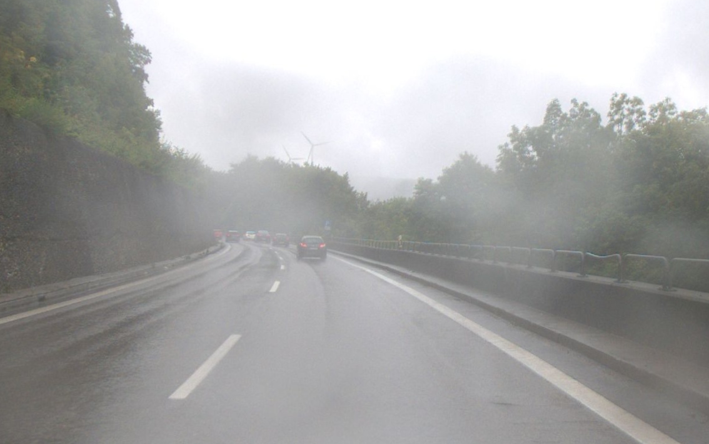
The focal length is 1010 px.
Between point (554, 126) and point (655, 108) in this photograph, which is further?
point (554, 126)

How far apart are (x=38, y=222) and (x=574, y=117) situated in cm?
4331

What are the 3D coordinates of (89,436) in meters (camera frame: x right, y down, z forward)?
(-1.98, 1.53, 7.61)

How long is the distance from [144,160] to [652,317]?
133 ft

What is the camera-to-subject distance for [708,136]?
4364 centimetres

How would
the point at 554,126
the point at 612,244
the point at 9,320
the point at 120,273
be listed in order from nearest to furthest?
the point at 9,320
the point at 120,273
the point at 612,244
the point at 554,126

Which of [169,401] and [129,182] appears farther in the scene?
[129,182]

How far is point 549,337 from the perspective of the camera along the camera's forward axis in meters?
15.2

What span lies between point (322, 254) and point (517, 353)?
49426 millimetres

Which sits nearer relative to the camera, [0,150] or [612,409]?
[612,409]

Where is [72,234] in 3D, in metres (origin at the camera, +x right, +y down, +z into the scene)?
(-7.98, 0.35, 28.93)

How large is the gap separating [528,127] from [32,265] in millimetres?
42350

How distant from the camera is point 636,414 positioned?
29.2 ft

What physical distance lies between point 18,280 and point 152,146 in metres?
31.5

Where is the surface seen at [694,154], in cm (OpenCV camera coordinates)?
(1501, -285, 4401)

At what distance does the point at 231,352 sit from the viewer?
13202 millimetres

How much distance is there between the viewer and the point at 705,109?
4909cm

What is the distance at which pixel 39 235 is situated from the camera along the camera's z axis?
84.2ft

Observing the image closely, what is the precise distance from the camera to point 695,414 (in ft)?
28.8

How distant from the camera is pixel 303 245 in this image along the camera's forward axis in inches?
2472

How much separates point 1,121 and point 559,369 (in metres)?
17.6

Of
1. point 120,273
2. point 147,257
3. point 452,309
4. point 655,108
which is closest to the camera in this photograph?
point 452,309

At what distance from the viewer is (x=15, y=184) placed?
24.6 meters
